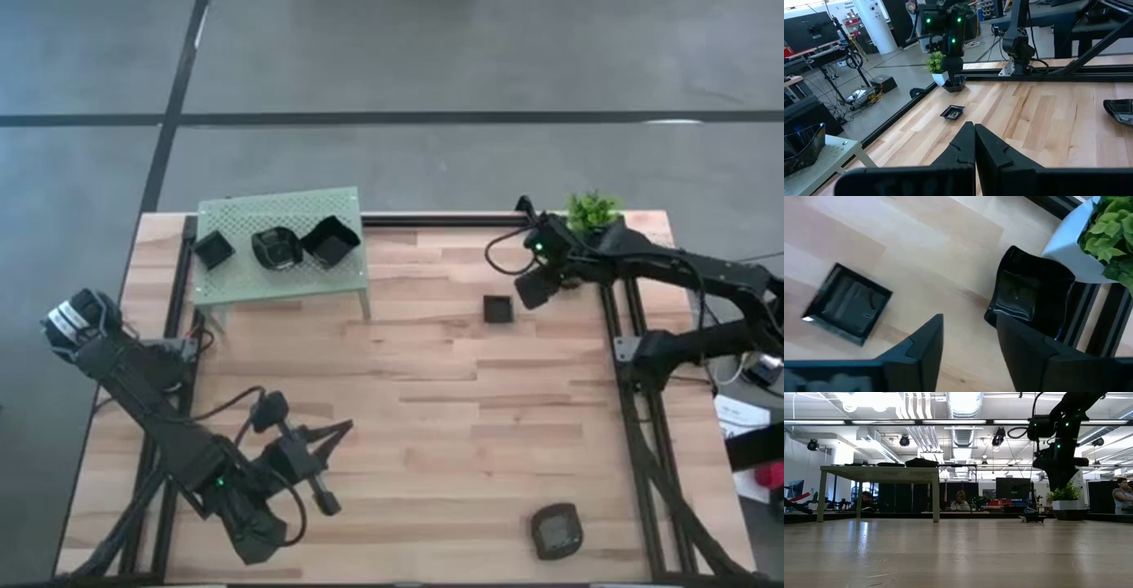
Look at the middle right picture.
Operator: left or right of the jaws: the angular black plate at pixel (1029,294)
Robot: That's right.
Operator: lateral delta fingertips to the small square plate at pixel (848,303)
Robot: Best guess: 4.8 inches left.
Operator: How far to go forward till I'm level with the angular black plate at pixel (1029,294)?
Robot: Roughly 4.3 inches.
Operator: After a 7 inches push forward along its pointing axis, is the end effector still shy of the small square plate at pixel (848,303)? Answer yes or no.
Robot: No.
